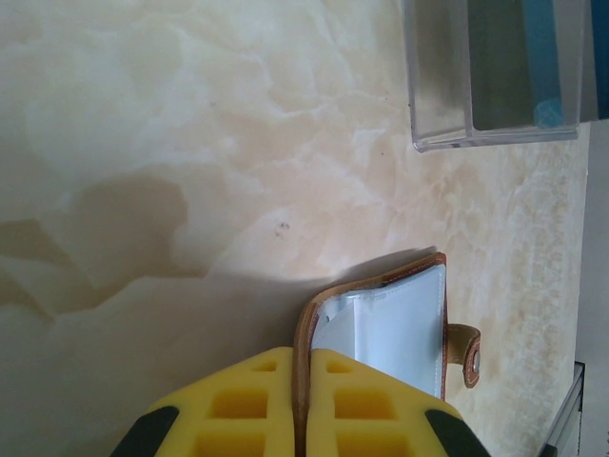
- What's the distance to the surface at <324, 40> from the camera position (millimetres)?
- 123 millimetres
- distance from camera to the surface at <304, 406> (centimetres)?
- 6.9 centimetres
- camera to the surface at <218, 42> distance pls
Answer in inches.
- 3.8 inches
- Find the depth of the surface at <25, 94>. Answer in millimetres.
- 69 millimetres
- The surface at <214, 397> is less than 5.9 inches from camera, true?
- Yes
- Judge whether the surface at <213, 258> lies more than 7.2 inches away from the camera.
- No
